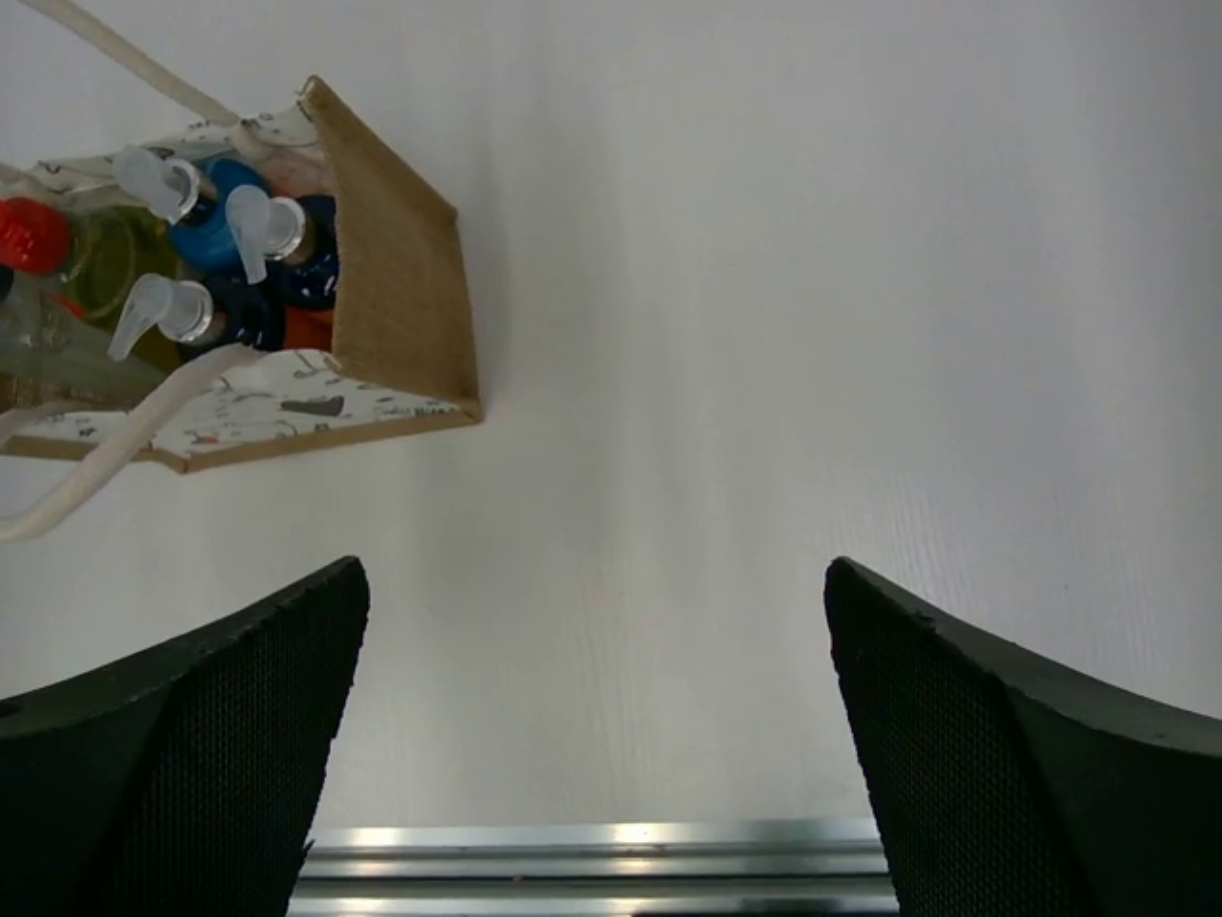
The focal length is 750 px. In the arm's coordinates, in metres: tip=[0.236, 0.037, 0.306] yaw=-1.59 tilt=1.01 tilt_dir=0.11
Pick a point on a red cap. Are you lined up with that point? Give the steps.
Red cap: pixel (35, 234)
Going straight down, the gripper lands at: (694, 562)
Offset right in the picture ≈ -0.256 m
Offset up in the picture ≈ 0.132 m
Picture right, in the arm's axes = (cos(yaw), sin(yaw)) = (cos(-1.59), sin(-1.59)) = (-0.019, -1.000)
Picture up, in the arm's axes = (-sin(yaw), cos(yaw)) = (1.000, -0.019)
Move = offset right * picture right + offset up * picture up = -0.256 * (-0.019, -1.000) + 0.132 * (1.000, -0.019) = (0.137, 0.253) m
Target = tip + move = (0.236, 0.037) + (0.137, 0.253) = (0.373, 0.290) m
Length of the move = sqrt(0.137^2 + 0.253^2) = 0.288 m
Lined up (within 0.02 m)? 0.288 >= 0.02, so no
